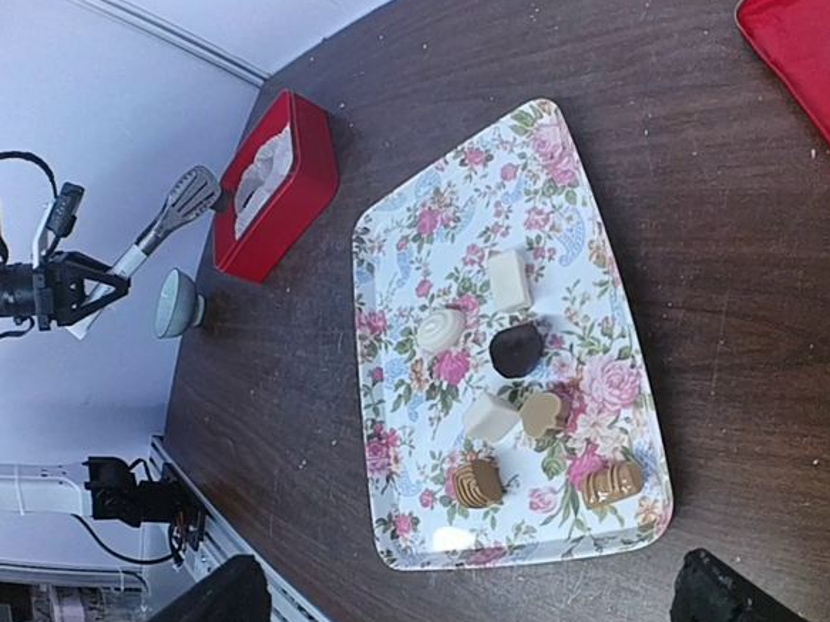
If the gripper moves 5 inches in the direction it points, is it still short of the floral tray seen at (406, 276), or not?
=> Yes
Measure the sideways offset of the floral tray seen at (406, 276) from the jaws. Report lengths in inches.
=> Left by 1.9 inches
